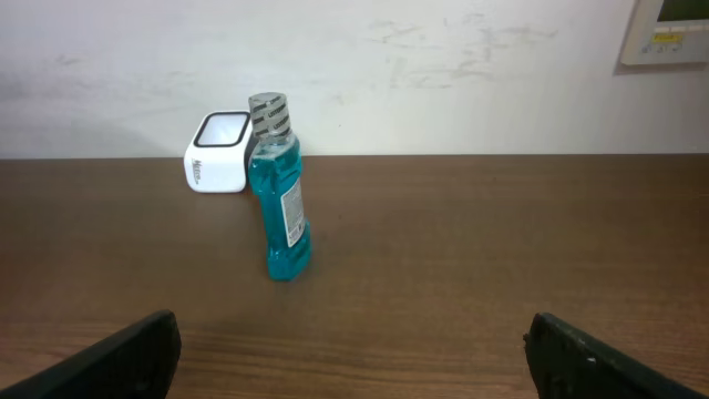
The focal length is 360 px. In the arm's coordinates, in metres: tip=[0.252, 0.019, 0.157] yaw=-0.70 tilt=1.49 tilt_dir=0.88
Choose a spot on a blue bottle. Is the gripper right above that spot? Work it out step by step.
Blue bottle: at (277, 165)
Where the gripper would land: below the image
Offset right in the image ≈ -0.066 m
Offset up in the image ≈ 0.207 m
Image right, in the arm's axes = (cos(yaw), sin(yaw)) = (cos(-0.70), sin(-0.70)) = (0.765, -0.644)
Image up, in the arm's axes = (-sin(yaw), cos(yaw)) = (0.644, 0.765)
Move = offset right * image right + offset up * image up = -0.066 * (0.765, -0.644) + 0.207 * (0.644, 0.765) = (0.083, 0.201) m
New position = tip + move = (0.252, 0.019) + (0.083, 0.201) = (0.335, 0.220) m
Distance to move = sqrt(0.083^2 + 0.201^2) = 0.217 m
Lined up (within 0.02 m)? 0.217 >= 0.02, so no
